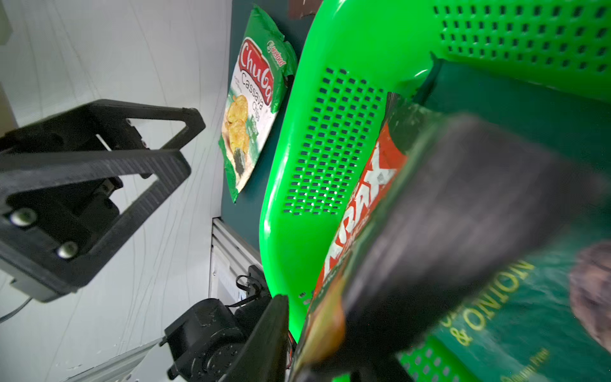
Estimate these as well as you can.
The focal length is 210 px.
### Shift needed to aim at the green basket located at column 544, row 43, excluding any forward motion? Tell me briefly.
Shift 13.3 centimetres to the right and 10.2 centimetres up.

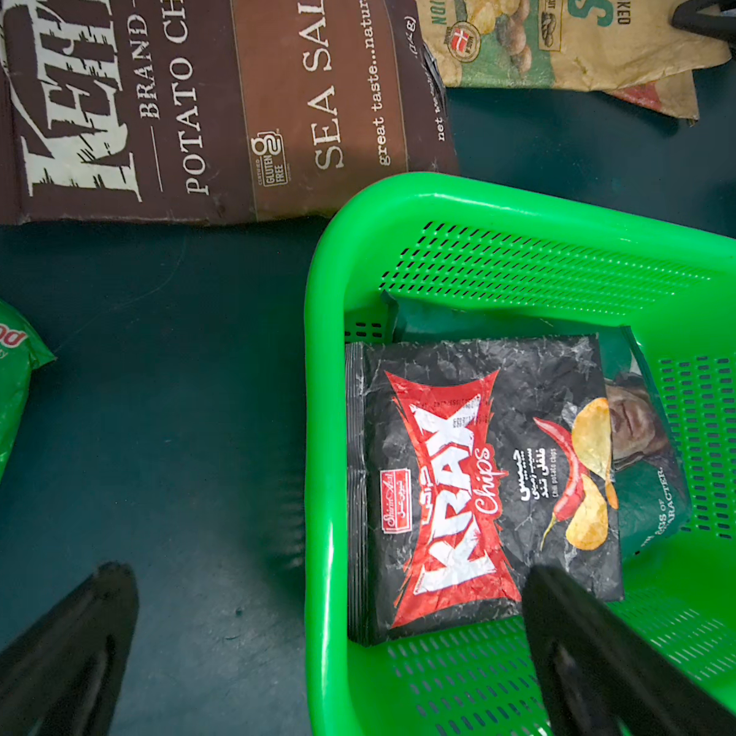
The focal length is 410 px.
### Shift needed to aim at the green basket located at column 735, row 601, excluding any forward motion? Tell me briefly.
Shift 28.5 centimetres to the right and 18.7 centimetres down.

